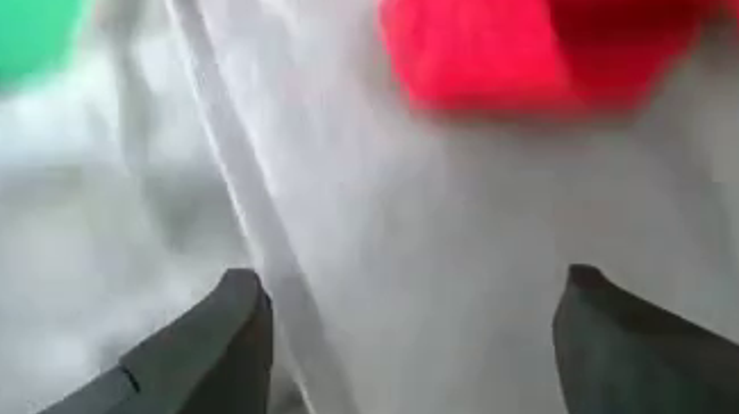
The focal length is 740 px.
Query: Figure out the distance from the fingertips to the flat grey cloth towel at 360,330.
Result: 2.3 cm
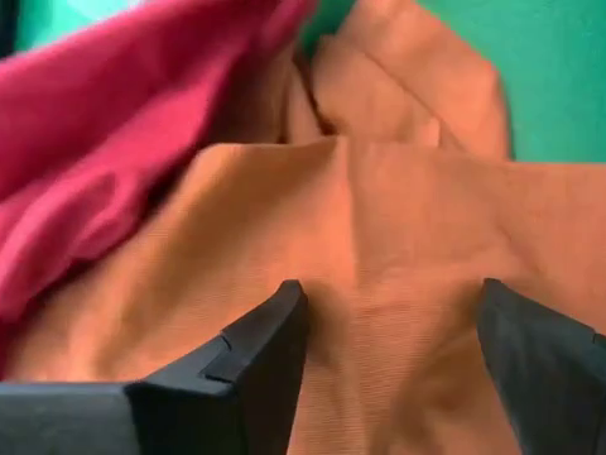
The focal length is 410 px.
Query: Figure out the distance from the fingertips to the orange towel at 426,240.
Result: 2.3 cm
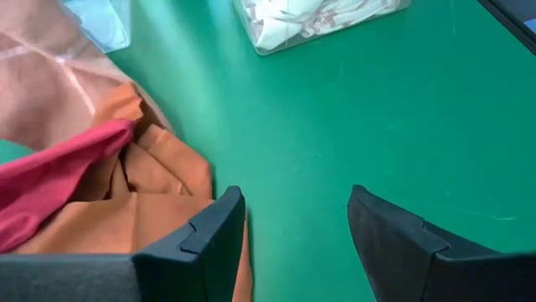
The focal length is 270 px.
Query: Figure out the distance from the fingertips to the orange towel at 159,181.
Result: 15.6 cm
